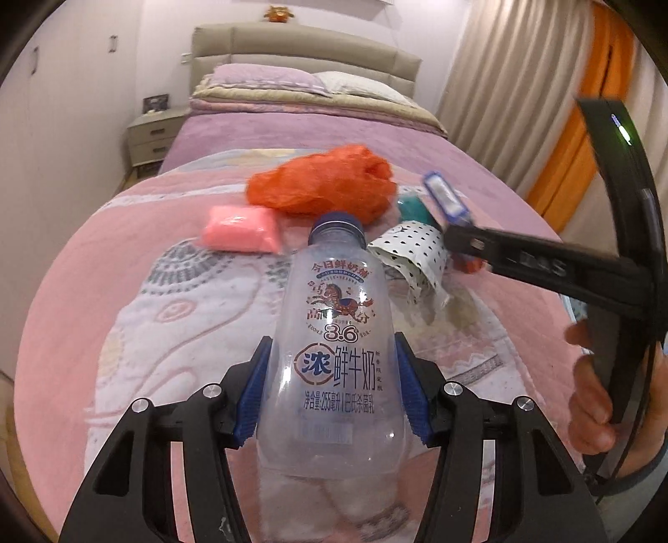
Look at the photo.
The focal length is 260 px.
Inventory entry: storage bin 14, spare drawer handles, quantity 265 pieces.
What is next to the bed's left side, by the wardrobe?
A small nightstand with drawers is next to the bed.

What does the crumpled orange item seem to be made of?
It seems to be made of thin plastic.

From the camera's point of view, is the crumpled orange bag located at [326, 188] more than 100 millimeters away?
yes

Tell me if the white dotted wrapper located at [413, 251] is beyond 80 millimeters from the camera.
yes

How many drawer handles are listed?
265 pieces

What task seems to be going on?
A gripper is grasping a bottle that is among several small items.

Camera distance of the spot located at [445, 199], in mm?
The depth is 168 millimeters.

